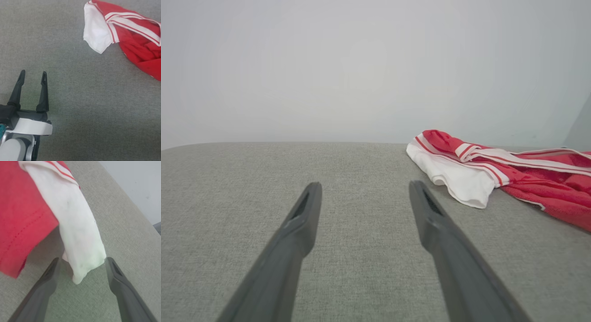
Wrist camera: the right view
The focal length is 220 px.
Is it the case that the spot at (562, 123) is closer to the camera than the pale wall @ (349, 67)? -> no
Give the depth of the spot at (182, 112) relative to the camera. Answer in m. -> Measured from the camera, the spot at (182, 112) is 0.484 meters away.
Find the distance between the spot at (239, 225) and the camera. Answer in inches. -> Along the camera's viewing axis, the spot at (239, 225) is 8.8 inches out.
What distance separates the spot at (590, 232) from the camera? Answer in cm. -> From where the picture was taken, the spot at (590, 232) is about 23.9 centimeters away.
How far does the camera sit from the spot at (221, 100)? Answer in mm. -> The z-distance from the camera to the spot at (221, 100) is 482 millimeters.
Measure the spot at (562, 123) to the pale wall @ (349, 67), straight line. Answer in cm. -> The spot at (562, 123) and the pale wall @ (349, 67) sit about 60.9 centimeters from each other.
